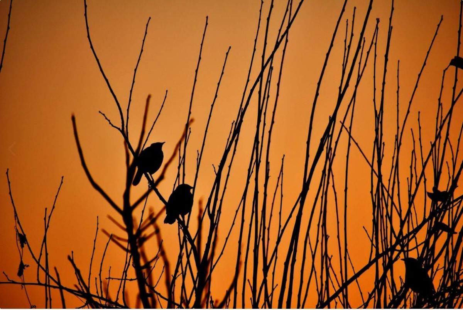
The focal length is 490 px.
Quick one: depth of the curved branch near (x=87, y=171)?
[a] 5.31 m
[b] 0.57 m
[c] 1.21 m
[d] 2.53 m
c
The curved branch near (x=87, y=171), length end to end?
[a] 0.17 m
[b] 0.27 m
b
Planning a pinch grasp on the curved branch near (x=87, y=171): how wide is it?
0.01 m
